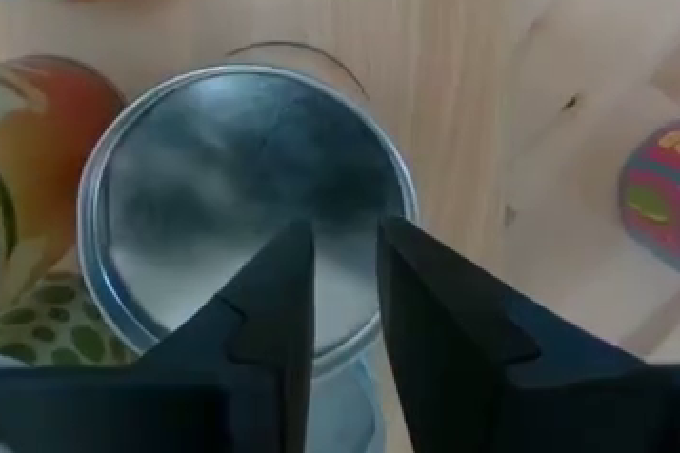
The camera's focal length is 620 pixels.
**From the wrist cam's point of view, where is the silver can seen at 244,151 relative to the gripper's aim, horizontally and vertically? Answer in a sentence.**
Adjust 0.7 inches to the left and 0.4 inches up.

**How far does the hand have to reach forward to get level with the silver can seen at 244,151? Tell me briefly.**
0.7 inches ahead.

